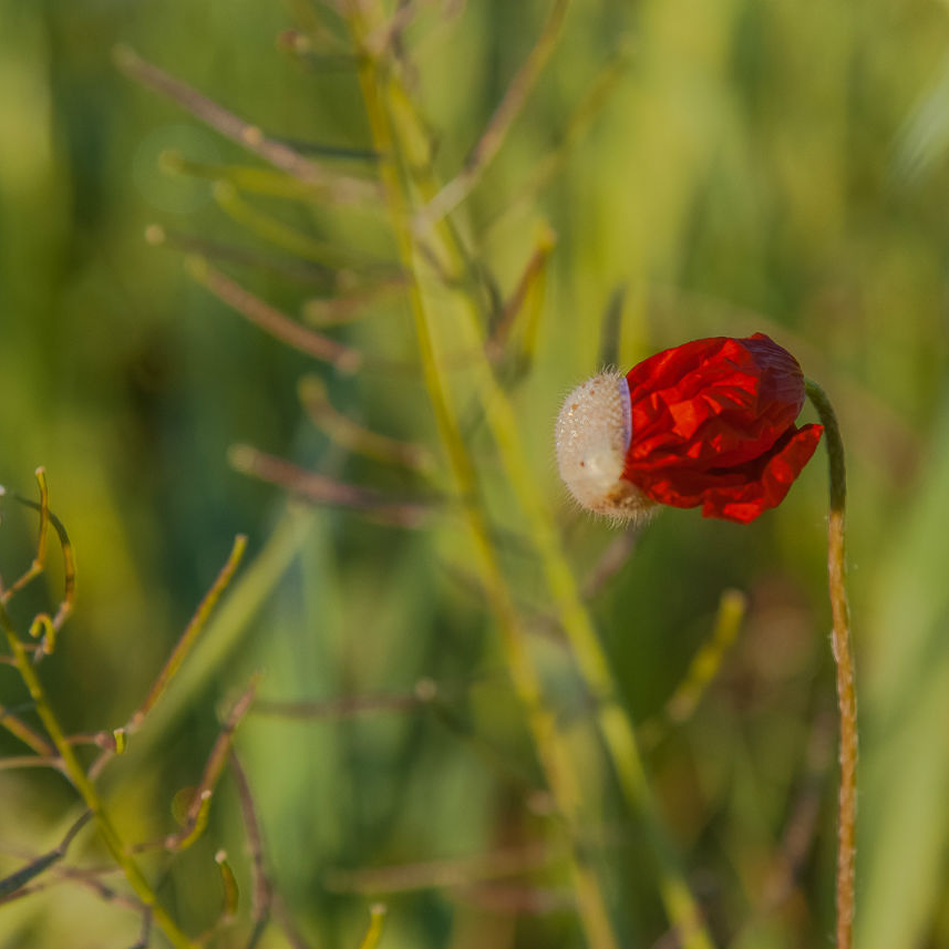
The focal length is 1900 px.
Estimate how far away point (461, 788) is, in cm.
30.1
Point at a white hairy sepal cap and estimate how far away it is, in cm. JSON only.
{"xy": [599, 447], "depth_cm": 16.7}
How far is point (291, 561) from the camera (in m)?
0.292
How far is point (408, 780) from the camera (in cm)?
30.8
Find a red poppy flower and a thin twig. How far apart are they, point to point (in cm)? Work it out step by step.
Red poppy flower: at (690, 432), depth ≈ 16.9 cm
Thin twig: at (241, 131), depth ≈ 21.3 cm
Gap across the image ≈ 6.0 cm
Depth gap = 21.3 - 16.9 = 4.4 cm
Straight-line distance = √(gap across the image² + depth gap²) = √(6.0² + 4.4²) = 7.4 cm
